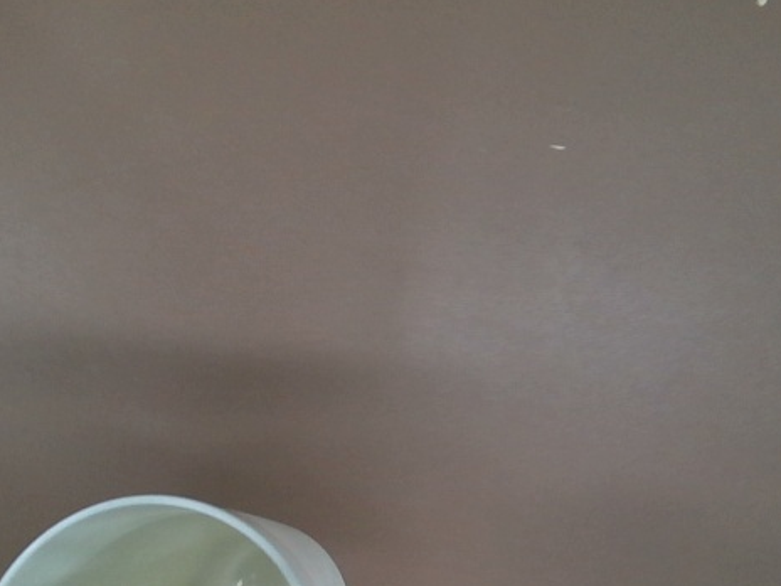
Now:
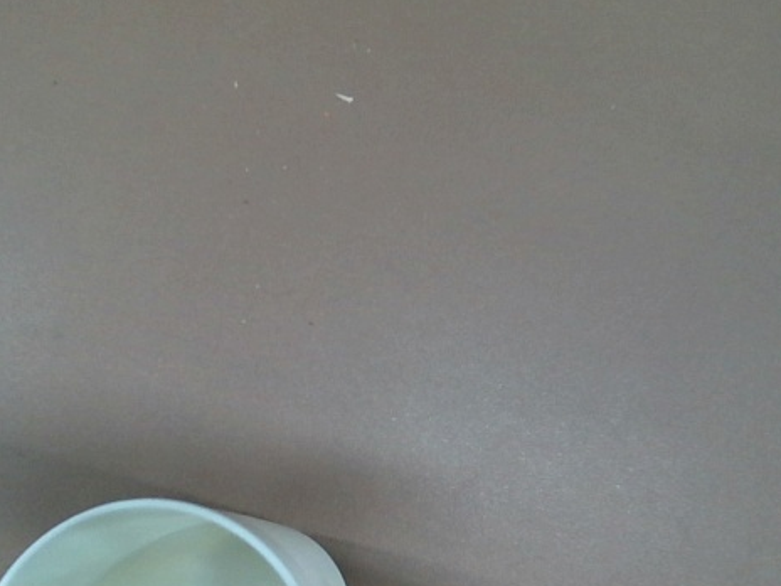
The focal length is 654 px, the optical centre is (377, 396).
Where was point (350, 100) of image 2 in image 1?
[566, 148]
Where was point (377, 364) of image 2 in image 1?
[608, 323]
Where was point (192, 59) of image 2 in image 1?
[455, 136]
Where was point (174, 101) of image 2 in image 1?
[449, 169]
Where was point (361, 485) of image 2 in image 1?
[608, 399]
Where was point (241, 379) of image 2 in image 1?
[525, 346]
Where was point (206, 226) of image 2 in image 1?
[486, 251]
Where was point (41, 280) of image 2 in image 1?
[388, 303]
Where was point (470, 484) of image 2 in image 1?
[674, 388]
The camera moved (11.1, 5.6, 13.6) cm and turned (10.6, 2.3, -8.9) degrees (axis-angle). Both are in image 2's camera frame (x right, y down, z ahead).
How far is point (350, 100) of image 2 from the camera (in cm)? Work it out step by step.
Match in image 1: (566, 148)
Lens distortion: small
With the camera's turn undone = (566, 148) rotated by (-10.6, -2.3, 8.9) degrees = (555, 308)
Disparity in y = 308 - 100 = 208 px
Pixels from centre = 308 - 396 = -88 px
Depth = (focal length × move down - pixels from centre × move ahead) / disparity = (654 × 5.6 - (-88) × 13.6) / 208 = (3662.4 - (-1196.8)) / 208 = 4859.2 / 208 = 23.4 cm
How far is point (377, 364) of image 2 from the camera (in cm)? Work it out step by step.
Match in image 1: (608, 323)
Lens distortion: small
With the camera's turn undone = (608, 323) rotated by (-10.6, -2.3, 8.9) degrees = (578, 478)
Disparity in x = 578 - 377 = 201 px
Pixels from centre = 578 - 377 = 201 px
Depth = (focal length × move right - pixels from centre × move ahead) / disparity = (654 × 11.1 - 201 × 13.6) / 201 = (7259.4 - 2733.6) / 201 = 4525.8 / 201 = 22.5 cm
